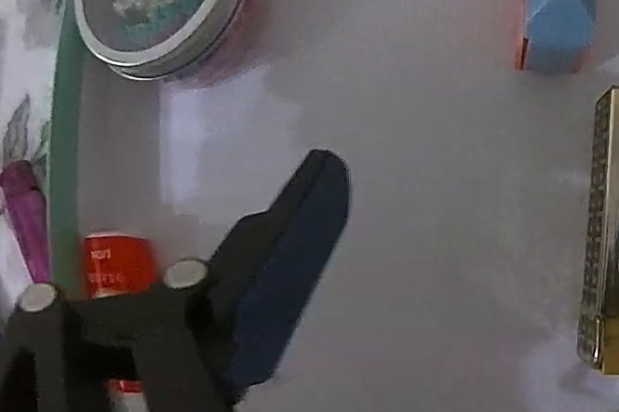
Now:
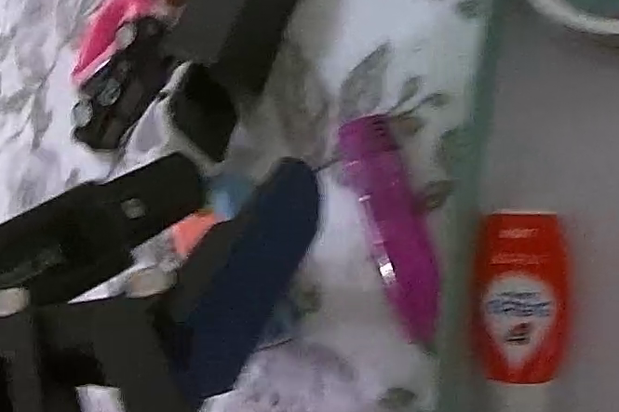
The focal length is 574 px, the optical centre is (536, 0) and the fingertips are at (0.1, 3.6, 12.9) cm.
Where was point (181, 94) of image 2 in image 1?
out of view
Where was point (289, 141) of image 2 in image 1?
out of view
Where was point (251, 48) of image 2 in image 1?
out of view
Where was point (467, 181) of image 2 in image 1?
[55, 210]
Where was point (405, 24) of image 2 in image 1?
[39, 75]
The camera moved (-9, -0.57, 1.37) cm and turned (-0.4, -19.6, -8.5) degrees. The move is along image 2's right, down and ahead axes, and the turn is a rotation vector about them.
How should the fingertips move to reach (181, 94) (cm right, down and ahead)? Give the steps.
In image 1: out of view, so can't triangulate
Depth by eye ≈ 18.1 cm
Right of the camera ≈ -13.2 cm
Down from the camera ≈ 3.5 cm
Offset = (right, down, depth) - fingertips = (-13.2, 3.5, 18.1) - (0.1, 3.6, 12.9) = (-13.3, -0.1, 5.2) cm
Between the fingers? no
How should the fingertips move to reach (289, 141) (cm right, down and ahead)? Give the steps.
In image 1: out of view, so can't triangulate
Depth by eye ≈ 20.5 cm
Right of the camera ≈ -9.7 cm
Down from the camera ≈ 5.5 cm
Offset = (right, down, depth) - fingertips = (-9.7, 5.5, 20.5) - (0.1, 3.6, 12.9) = (-9.8, 1.9, 7.6) cm
Between the fingers? no
